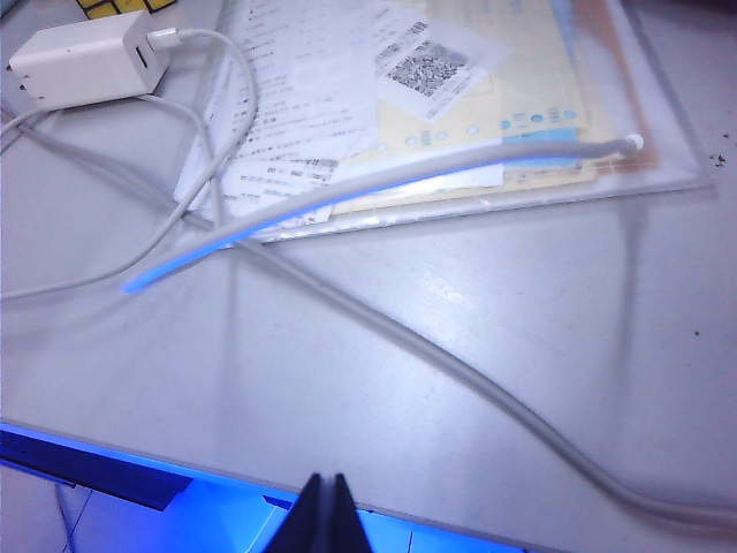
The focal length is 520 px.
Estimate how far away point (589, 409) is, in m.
0.159
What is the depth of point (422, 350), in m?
0.180
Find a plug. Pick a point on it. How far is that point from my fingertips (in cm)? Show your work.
Where the fingertips would meet: at (326, 478), depth ≈ 9.6 cm
Plug: at (96, 60), depth ≈ 27.9 cm
Forward = object depth − fingertip depth = 27.9 − 9.6 = 18.3 cm
Right of the fingertips ≈ -13.9 cm
Down from the fingertips ≈ -15.1 cm
Total distance = √(forward² + right² + down²) = √(18.3² + (-13.9)² + (-15.1)²) = 27.5 cm
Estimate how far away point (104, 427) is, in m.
0.190
